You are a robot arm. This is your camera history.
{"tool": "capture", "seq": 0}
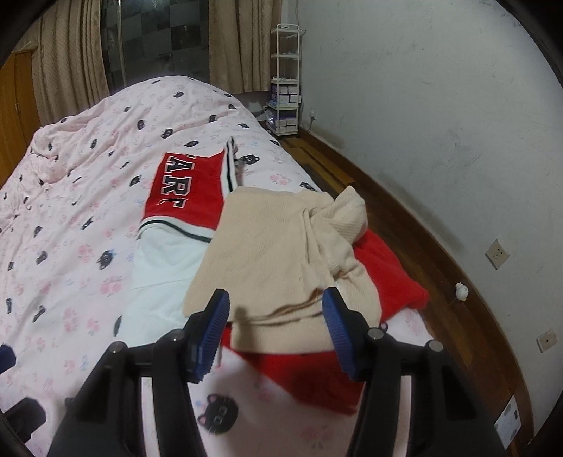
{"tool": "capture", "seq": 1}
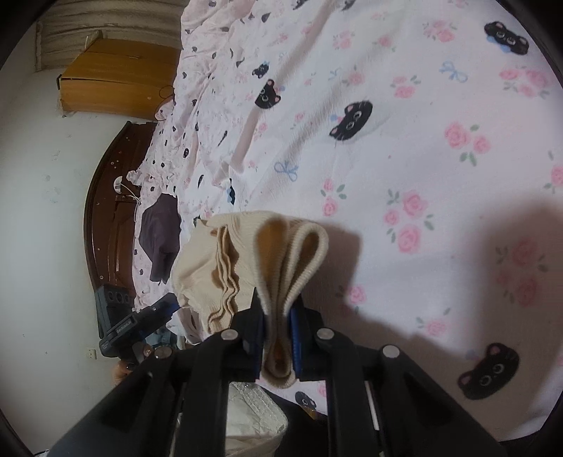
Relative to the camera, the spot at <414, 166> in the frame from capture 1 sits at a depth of 80 millimeters.
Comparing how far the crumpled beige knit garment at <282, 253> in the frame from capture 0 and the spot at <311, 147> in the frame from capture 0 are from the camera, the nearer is the crumpled beige knit garment at <282, 253> in the frame from capture 0.
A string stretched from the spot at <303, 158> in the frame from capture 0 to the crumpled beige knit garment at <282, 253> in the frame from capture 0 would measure 1440 millimeters.
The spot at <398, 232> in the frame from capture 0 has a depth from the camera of 964 millimeters.
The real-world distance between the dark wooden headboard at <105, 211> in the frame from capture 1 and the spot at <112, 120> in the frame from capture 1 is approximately 837 millimeters.
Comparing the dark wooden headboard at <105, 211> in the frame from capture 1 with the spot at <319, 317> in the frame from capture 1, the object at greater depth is the dark wooden headboard at <105, 211> in the frame from capture 1.
